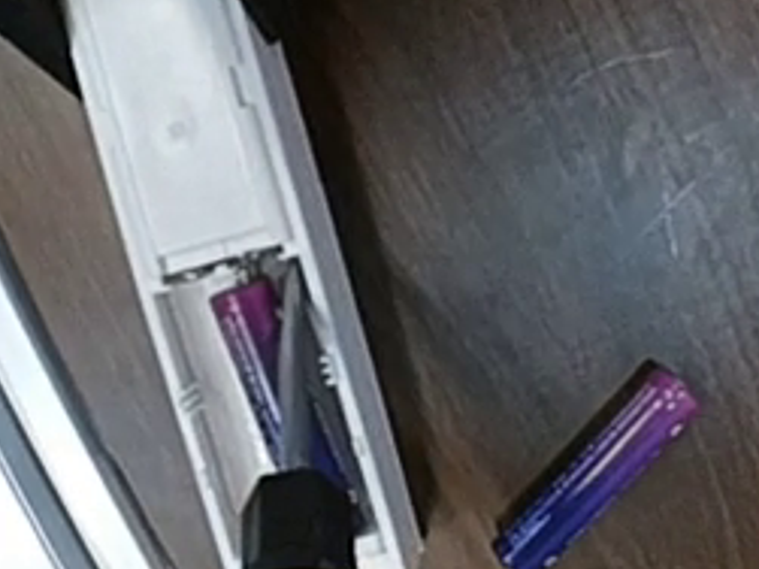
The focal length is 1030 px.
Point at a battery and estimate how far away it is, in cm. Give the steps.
Pixel: (651, 413)
Opposite edges: (506, 563), (679, 381)
Size in the image = sqrt((679 - 506)^2 + (563 - 381)^2) = 251 px
Physical size ≈ 4.2 cm
Depth = focal length * physical size / size in the image = 1030 * 4.2 / 251 = 17.2 cm
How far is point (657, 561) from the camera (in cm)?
16.9
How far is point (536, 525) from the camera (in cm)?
16.4
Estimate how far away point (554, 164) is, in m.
0.166
